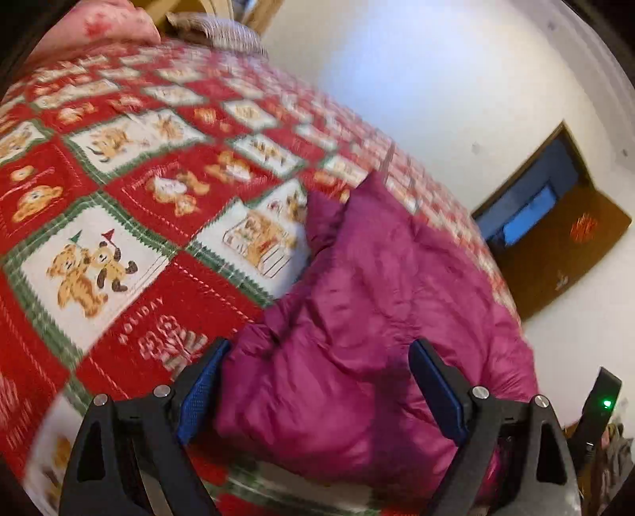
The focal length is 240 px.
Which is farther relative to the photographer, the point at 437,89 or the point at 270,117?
the point at 437,89

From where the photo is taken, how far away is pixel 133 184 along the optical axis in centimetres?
11.4

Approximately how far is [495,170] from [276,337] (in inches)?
99.55

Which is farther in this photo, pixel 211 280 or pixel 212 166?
pixel 212 166

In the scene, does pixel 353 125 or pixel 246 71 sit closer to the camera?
pixel 246 71

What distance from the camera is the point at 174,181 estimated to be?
0.139 m

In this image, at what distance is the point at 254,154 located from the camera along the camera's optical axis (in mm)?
222

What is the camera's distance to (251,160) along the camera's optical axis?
8.29 inches

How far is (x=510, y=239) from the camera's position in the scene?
214.8 centimetres

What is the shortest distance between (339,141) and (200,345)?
455 mm

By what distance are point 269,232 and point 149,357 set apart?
0.111m

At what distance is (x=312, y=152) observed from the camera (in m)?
0.310

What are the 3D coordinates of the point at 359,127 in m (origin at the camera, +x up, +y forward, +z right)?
(0.556, 0.804, 0.152)

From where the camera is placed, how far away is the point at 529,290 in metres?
1.698

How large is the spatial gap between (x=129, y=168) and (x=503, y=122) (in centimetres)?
252.2

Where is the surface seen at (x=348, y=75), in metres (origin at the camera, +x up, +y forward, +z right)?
(1.585, 1.473, 0.231)

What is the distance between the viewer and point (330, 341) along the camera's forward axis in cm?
9.7
